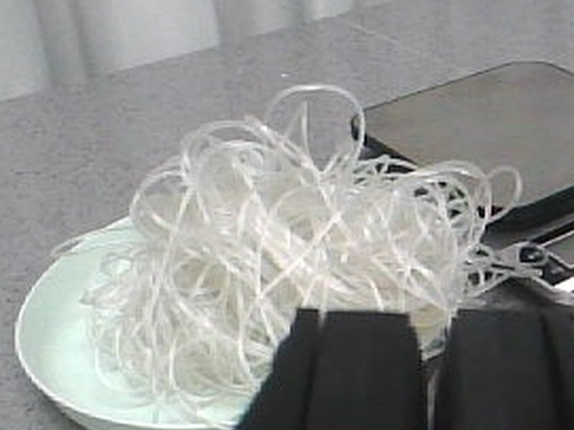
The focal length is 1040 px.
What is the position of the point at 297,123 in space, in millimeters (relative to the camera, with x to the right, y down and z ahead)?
(6, -57, 649)

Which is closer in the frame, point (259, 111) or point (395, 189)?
point (395, 189)

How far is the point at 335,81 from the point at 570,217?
11.44 inches

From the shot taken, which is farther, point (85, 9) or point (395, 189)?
point (85, 9)

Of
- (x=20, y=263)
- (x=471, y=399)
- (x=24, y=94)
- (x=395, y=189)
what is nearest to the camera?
(x=471, y=399)

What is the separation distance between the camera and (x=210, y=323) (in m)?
0.38

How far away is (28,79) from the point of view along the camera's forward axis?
2.500ft

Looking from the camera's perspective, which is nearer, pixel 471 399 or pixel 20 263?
pixel 471 399

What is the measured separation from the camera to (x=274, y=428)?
91 mm

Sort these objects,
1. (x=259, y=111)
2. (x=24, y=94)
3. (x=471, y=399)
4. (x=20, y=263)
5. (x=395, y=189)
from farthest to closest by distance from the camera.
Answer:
(x=24, y=94), (x=259, y=111), (x=20, y=263), (x=395, y=189), (x=471, y=399)

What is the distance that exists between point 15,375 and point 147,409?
0.08 meters

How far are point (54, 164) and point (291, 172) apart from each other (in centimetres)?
27.8

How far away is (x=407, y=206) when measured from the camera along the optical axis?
1.284ft

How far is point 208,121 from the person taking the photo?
672 mm

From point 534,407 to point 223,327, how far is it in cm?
28.5

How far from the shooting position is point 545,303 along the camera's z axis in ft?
1.39

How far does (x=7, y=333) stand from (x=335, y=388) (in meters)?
0.40

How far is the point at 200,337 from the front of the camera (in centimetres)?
38.2

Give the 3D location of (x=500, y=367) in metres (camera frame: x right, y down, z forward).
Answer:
(0.021, 0.015, 0.102)

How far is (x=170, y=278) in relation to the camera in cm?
39.6

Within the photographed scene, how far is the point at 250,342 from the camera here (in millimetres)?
367

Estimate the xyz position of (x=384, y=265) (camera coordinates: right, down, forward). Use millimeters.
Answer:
(34, 18, 370)

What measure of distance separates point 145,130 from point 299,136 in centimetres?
10.4
